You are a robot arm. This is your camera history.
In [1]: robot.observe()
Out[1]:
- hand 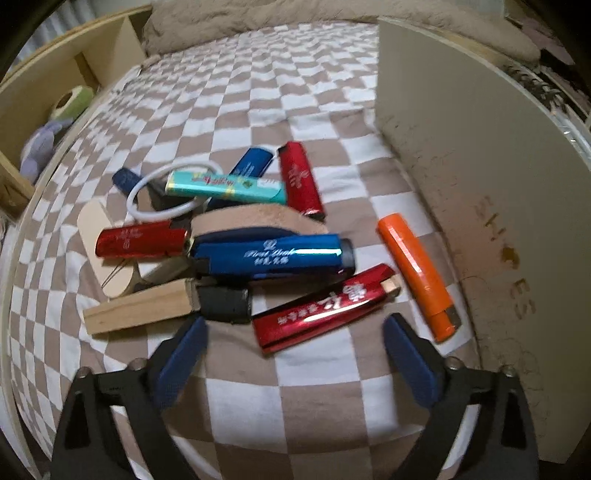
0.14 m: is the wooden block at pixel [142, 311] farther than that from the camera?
No
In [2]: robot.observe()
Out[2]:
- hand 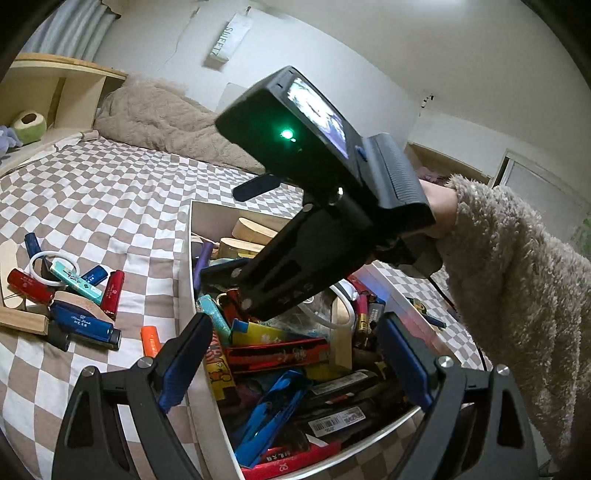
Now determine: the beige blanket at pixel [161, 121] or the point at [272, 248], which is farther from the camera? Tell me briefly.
The beige blanket at pixel [161, 121] is farther.
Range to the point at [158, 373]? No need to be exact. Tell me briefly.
It's 0.06 m away.
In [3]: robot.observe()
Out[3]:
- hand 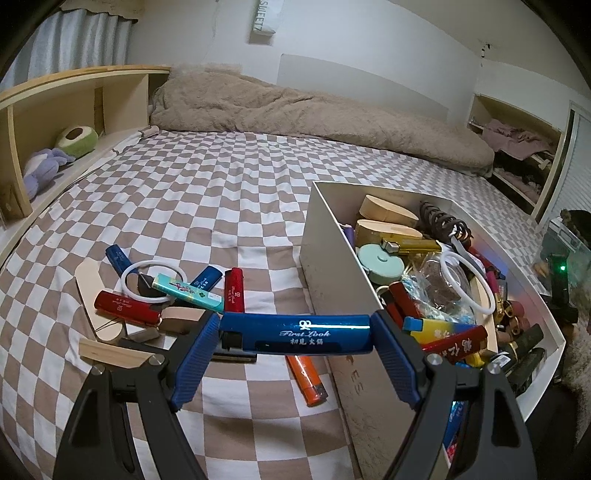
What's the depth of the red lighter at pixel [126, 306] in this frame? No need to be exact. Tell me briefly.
The red lighter at pixel [126, 306] sits about 0.17 m away.
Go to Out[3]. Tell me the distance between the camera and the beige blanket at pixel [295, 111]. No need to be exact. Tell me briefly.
Depth: 0.84 m.
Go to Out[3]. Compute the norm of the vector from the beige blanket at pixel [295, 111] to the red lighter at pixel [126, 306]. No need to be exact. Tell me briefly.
Straight line: 0.96 m.
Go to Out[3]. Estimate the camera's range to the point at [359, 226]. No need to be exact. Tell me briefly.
It's 0.24 m away.
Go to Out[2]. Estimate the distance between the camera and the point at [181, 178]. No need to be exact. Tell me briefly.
Estimated at 0.61 m.
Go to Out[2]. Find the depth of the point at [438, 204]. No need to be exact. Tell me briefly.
The point at [438, 204] sits about 0.12 m away.
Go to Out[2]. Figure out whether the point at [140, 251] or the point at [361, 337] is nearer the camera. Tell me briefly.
The point at [361, 337], I think.
